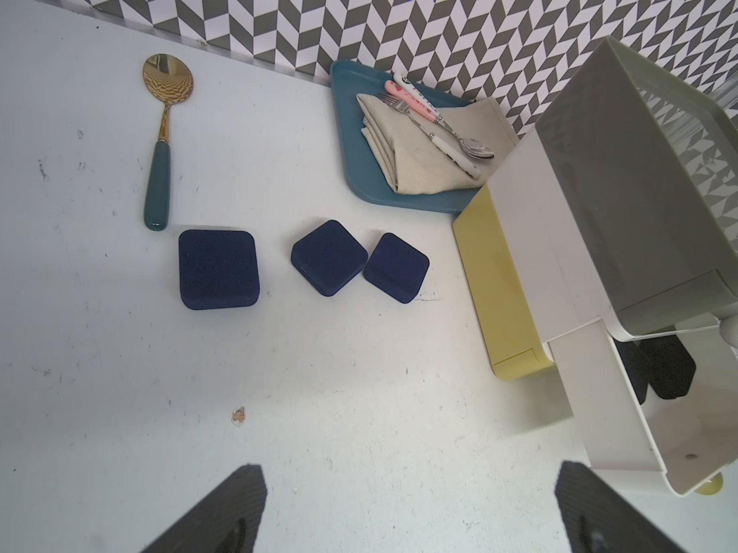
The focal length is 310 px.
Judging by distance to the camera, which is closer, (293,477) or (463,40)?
(293,477)

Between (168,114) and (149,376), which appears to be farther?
(168,114)

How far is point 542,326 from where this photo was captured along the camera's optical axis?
0.883 ft

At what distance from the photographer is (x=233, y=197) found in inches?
12.82

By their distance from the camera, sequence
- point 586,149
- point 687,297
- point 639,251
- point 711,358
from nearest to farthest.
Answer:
point 687,297
point 639,251
point 586,149
point 711,358

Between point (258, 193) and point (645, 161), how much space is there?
329 millimetres

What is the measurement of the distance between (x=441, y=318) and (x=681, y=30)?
0.581m

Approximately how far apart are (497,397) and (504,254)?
145 mm

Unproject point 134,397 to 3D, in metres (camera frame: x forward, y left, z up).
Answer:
(0.229, 0.164, -0.081)

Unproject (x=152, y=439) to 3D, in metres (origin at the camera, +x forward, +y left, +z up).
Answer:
(0.221, 0.148, -0.106)

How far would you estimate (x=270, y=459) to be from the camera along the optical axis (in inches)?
9.24

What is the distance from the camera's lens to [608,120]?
0.219 meters

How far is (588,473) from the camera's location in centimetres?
7.9

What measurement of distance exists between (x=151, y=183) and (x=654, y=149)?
0.387m

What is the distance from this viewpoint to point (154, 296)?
26.2 centimetres

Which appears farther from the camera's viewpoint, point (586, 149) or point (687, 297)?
point (586, 149)

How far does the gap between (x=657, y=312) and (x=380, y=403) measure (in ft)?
0.724

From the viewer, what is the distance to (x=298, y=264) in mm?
301

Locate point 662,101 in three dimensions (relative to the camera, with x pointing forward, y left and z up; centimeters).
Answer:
(26.5, -26.3, 14.8)

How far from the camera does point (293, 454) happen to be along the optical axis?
24.1cm

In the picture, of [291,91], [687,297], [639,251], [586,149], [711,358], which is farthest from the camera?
[291,91]

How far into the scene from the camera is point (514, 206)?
0.985 ft

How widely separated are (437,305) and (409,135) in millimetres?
221
